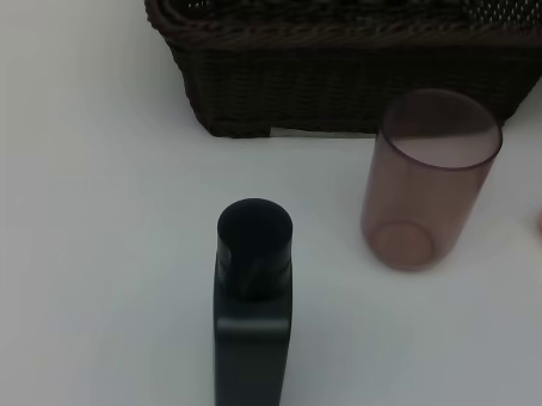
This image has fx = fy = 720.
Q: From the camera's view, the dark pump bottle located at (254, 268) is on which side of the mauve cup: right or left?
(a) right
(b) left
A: b
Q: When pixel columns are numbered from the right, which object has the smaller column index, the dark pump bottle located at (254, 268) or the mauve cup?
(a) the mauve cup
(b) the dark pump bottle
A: a
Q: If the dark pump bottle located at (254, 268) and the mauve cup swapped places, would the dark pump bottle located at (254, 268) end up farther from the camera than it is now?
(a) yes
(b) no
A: a
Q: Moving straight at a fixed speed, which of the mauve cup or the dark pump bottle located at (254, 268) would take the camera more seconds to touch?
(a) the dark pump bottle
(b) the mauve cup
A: b
